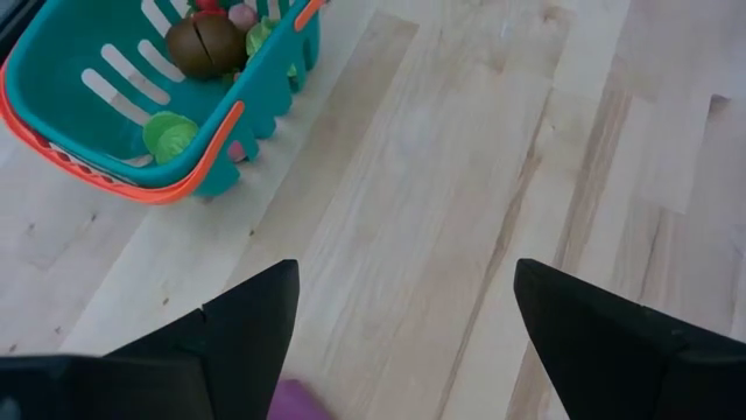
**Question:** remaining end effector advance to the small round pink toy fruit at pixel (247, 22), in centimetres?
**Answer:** The axial distance from the jaws to the small round pink toy fruit at pixel (247, 22) is 28.7 centimetres.

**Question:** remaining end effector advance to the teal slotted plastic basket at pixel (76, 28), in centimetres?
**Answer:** The axial distance from the jaws to the teal slotted plastic basket at pixel (76, 28) is 21.0 centimetres.

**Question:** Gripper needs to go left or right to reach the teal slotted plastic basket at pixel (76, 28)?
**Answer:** Relative to my fingers, the teal slotted plastic basket at pixel (76, 28) is on my left.

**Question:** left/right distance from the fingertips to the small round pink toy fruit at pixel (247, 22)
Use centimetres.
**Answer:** The left-right offset of the small round pink toy fruit at pixel (247, 22) with respect to the end effector is 12.9 centimetres left.

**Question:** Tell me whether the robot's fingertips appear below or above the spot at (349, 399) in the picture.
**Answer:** The robot's fingertips appear above the spot at (349, 399) in the picture.

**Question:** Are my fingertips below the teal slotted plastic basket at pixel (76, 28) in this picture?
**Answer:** Yes.

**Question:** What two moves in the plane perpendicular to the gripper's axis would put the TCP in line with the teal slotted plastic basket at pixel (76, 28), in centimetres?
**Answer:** The alignment correction needed for the teal slotted plastic basket at pixel (76, 28) in the tool frame is 23.4 centimetres left and 9.0 centimetres up.

